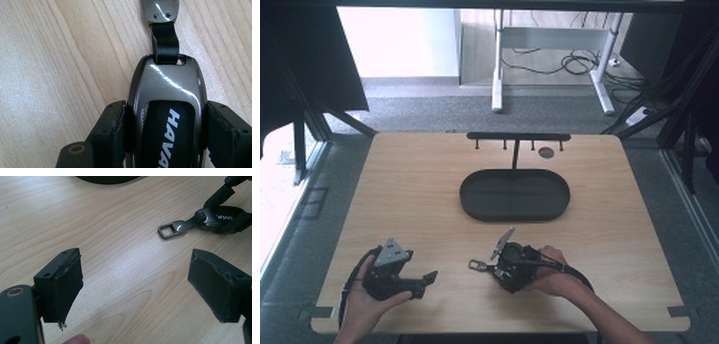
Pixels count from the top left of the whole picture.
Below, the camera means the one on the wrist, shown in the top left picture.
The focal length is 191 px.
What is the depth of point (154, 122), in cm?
8.5
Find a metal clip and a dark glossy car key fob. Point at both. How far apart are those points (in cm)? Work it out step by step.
Metal clip: pixel (161, 9), depth ≈ 10.2 cm
Dark glossy car key fob: pixel (165, 144), depth ≈ 8.4 cm
Offset in the image plane ≈ 6.9 cm
Depth offset = 10.2 − 8.4 = 1.8 cm
Distance = √(offset in the image plane² + depth offset²) = √(6.9² + 1.8²) = 7.1 cm
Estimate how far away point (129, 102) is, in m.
0.086
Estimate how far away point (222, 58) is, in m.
0.111
